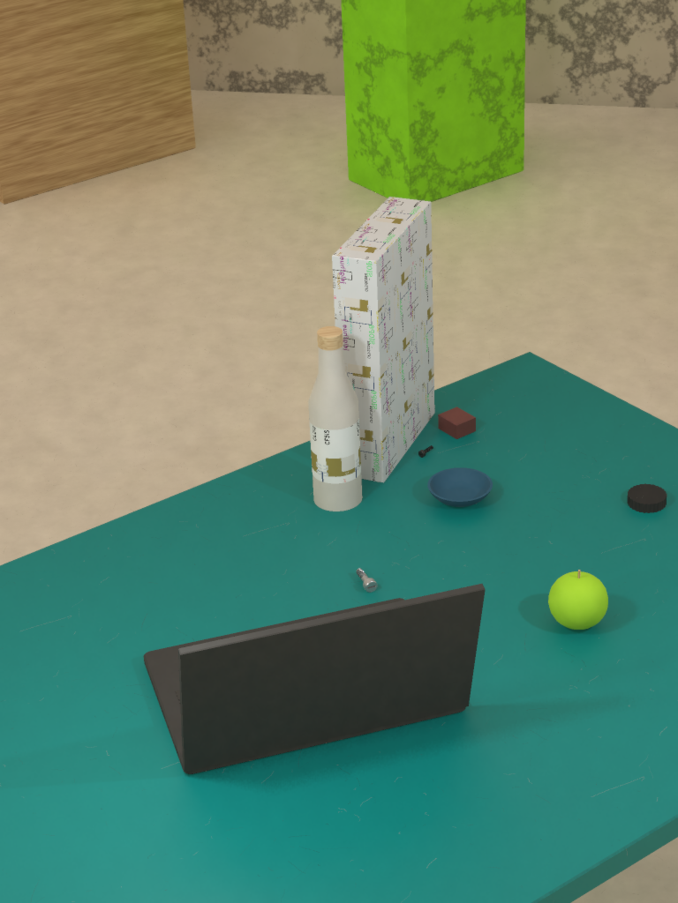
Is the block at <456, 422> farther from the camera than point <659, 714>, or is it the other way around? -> block at <456, 422>
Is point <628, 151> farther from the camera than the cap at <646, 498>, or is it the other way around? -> point <628, 151>
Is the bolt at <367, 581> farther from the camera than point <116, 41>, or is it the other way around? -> point <116, 41>
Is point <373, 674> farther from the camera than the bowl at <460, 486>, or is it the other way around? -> bowl at <460, 486>
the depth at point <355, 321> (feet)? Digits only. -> 7.1
